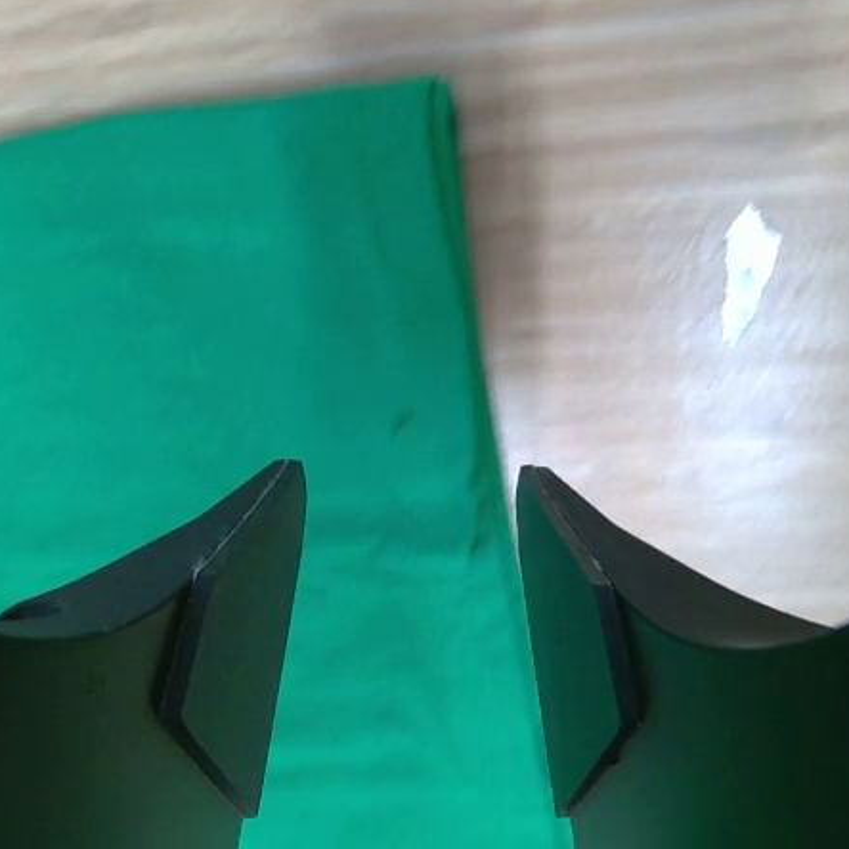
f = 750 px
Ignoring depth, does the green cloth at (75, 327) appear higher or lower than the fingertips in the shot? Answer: Higher
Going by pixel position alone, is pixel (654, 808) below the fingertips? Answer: Yes
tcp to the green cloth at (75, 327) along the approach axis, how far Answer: Approx. 5.5 centimetres
